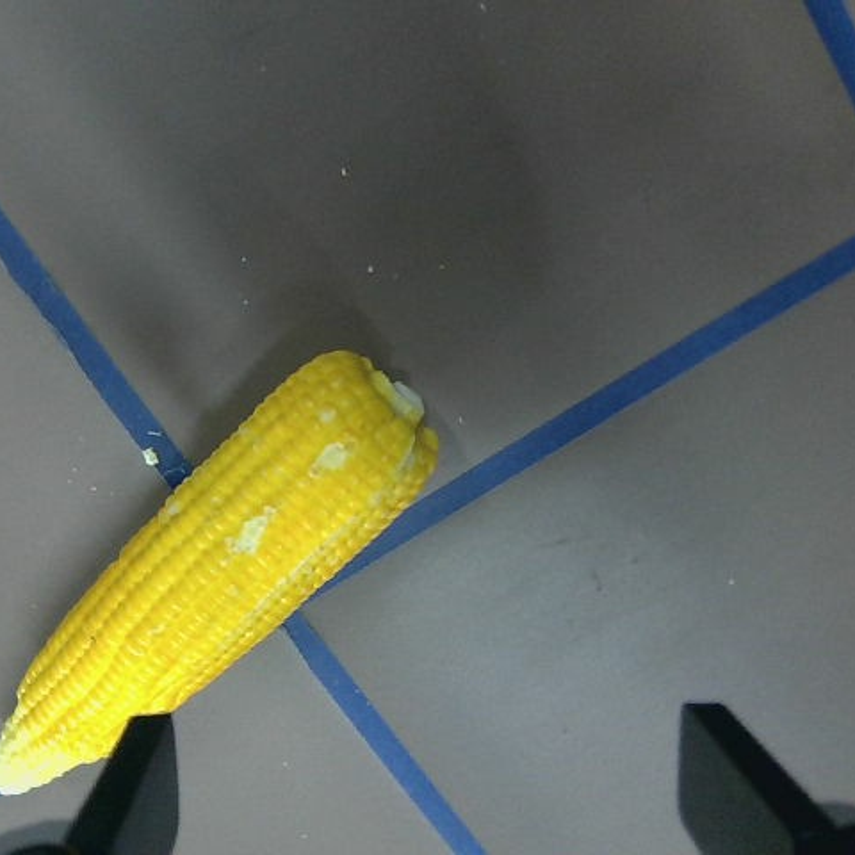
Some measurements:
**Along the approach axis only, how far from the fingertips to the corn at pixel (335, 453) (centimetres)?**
6.6 cm

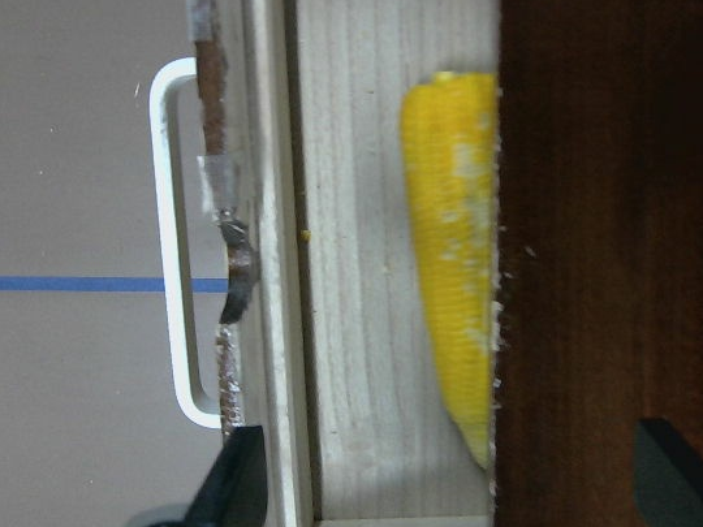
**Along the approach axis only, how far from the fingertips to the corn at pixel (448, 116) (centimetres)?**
11.3 cm

